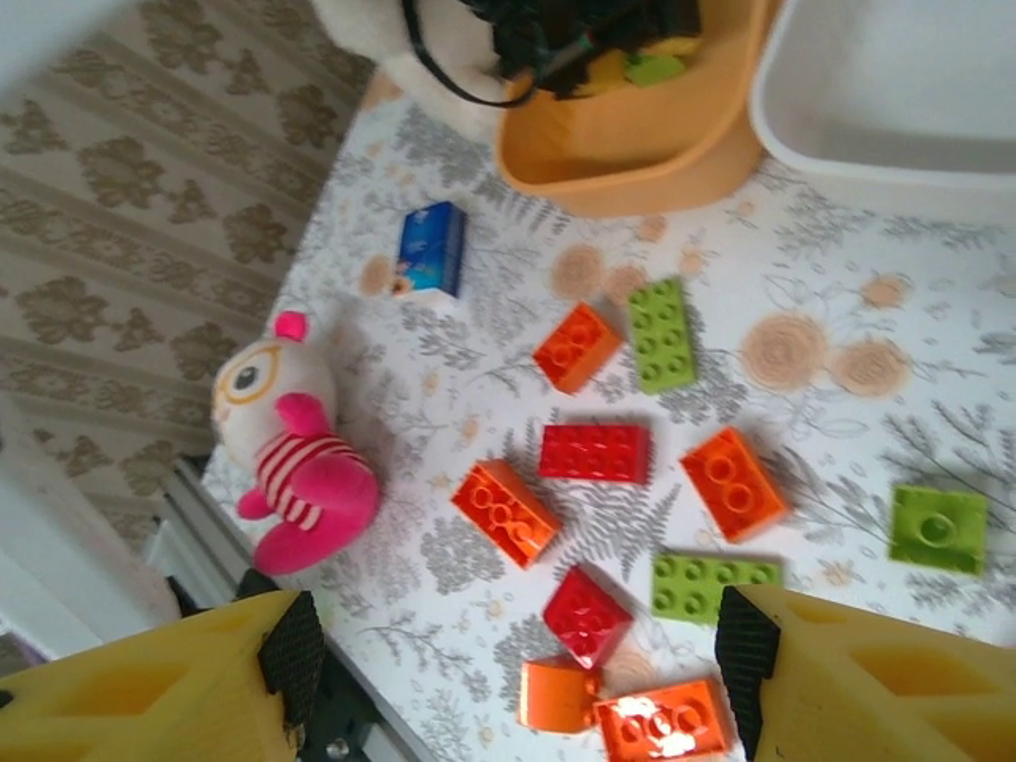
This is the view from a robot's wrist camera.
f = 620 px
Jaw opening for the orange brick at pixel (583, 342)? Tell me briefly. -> I'd estimate 48 millimeters.
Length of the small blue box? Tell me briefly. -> 76 millimeters end to end.
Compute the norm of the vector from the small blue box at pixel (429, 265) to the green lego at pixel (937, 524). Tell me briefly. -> They're about 351 millimeters apart.
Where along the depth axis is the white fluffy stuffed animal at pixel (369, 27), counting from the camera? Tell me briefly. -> Its depth is about 398 millimeters.
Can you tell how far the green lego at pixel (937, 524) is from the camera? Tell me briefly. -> The green lego at pixel (937, 524) sits about 245 millimeters away.
